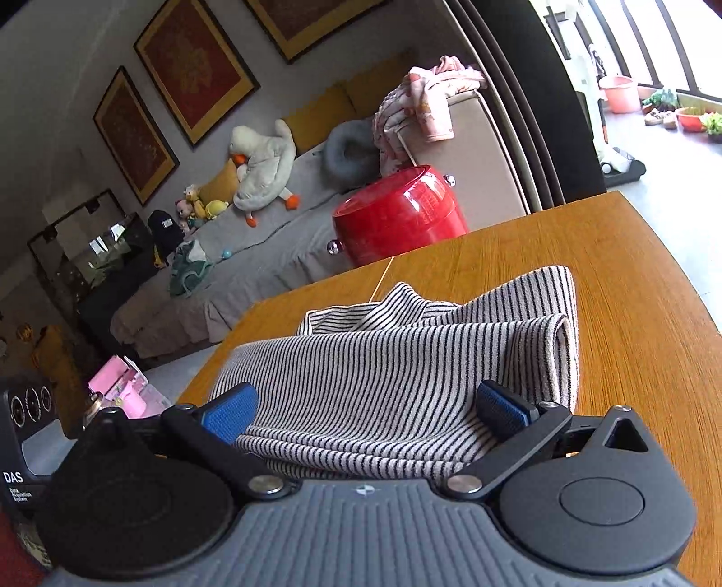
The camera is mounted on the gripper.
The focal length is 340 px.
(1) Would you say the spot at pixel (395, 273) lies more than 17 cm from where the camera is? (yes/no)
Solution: yes
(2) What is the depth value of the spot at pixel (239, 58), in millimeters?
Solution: roughly 1416 mm
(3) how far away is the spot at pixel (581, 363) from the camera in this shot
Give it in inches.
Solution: roughly 5.8 in
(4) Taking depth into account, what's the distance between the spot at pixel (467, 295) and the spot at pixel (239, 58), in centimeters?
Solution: roughly 196.7 cm
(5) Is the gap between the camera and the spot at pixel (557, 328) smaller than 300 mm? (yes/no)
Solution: yes
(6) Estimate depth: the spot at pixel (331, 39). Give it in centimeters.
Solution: roughly 126.1 cm
